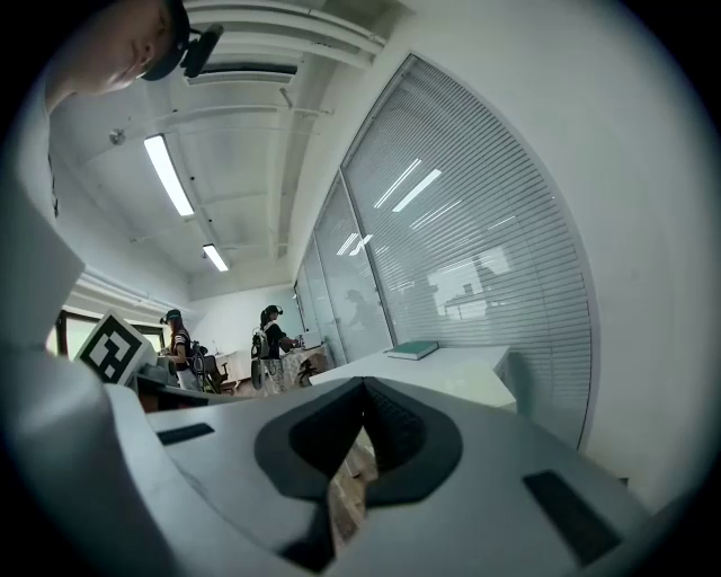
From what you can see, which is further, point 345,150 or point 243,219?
point 243,219

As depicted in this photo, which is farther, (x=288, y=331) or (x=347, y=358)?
(x=288, y=331)

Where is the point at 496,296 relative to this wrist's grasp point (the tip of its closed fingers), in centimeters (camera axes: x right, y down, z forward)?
(51.6, -2.4, 44.5)

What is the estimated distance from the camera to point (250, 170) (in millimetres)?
2065

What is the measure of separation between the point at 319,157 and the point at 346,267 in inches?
56.56

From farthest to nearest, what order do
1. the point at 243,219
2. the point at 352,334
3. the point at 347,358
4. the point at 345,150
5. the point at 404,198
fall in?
the point at 243,219 > the point at 347,358 > the point at 352,334 > the point at 345,150 > the point at 404,198

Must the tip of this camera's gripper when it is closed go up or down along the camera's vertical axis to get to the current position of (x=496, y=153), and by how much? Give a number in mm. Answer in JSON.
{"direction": "up", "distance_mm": 546}

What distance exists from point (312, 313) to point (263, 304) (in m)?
1.911

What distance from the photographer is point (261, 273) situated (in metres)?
4.233

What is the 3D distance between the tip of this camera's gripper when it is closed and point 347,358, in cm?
205.5

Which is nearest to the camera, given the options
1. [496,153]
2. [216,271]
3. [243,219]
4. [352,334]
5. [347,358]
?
[496,153]

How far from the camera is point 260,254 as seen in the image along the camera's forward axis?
4203mm

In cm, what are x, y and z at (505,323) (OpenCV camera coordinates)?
(54.2, 13.2, 52.9)

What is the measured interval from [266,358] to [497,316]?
2.682 meters

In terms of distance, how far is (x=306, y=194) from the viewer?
7.509 feet

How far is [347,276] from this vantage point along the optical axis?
1.600m

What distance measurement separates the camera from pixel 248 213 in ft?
9.373

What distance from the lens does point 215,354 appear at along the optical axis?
11.133 ft

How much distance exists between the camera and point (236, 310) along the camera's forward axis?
12.503ft

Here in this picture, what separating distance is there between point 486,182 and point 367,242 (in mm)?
861

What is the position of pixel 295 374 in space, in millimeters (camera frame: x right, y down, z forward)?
(-961, 1233, 2215)

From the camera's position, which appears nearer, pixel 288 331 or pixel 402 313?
pixel 402 313

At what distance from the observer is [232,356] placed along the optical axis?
3526 millimetres

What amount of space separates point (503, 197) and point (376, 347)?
126.5cm

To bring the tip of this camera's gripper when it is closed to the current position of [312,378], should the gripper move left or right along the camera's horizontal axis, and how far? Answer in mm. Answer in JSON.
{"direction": "left", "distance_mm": 273}

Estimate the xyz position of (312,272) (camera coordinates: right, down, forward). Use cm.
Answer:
(-78.8, -27.1, 262.3)

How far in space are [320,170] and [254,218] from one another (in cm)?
218.8
